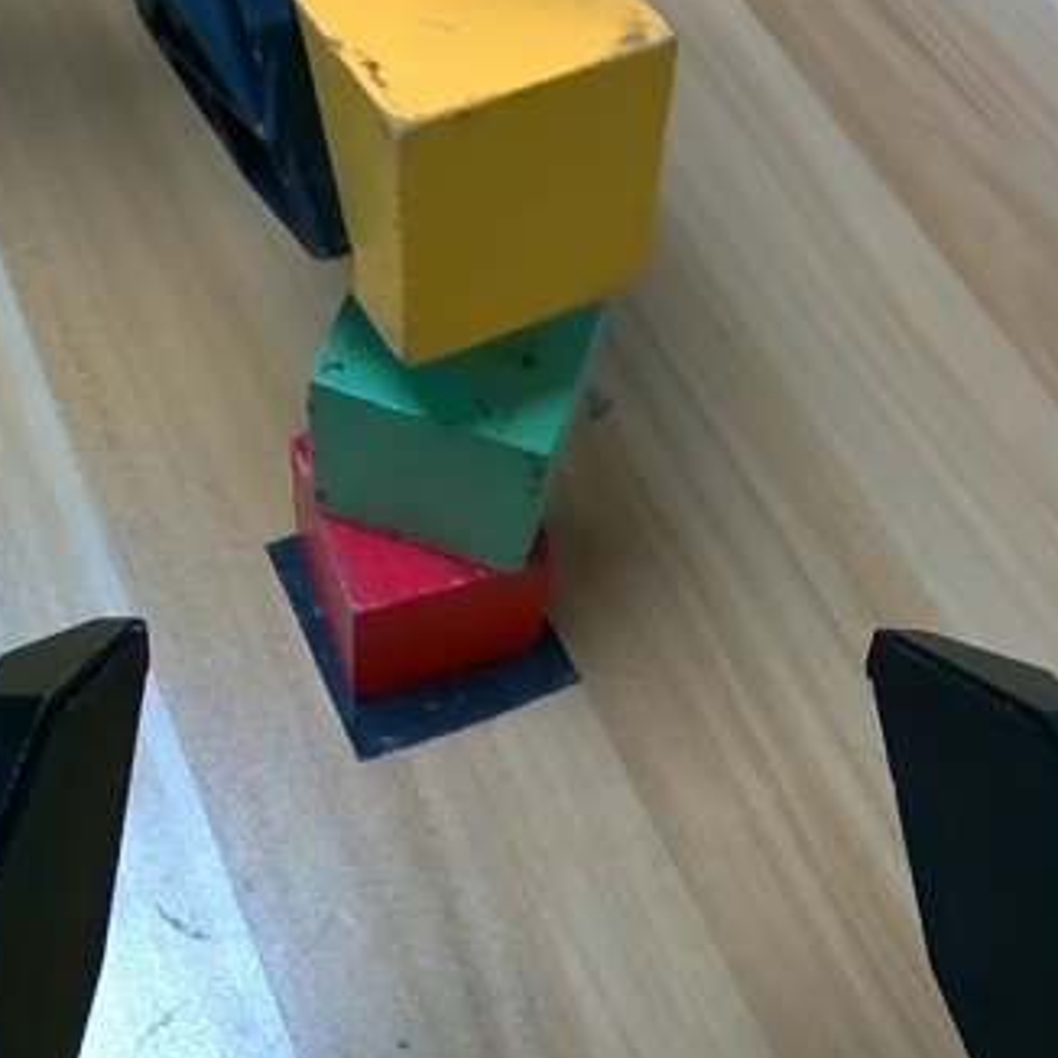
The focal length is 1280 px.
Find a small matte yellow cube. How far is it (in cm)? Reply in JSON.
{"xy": [488, 63], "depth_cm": 16.1}
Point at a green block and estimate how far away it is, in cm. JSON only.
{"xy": [436, 452], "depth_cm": 20.6}
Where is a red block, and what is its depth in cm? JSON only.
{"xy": [413, 615], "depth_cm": 23.7}
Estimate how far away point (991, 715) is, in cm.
10.5
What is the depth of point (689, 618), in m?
0.28
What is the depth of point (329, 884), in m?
0.25
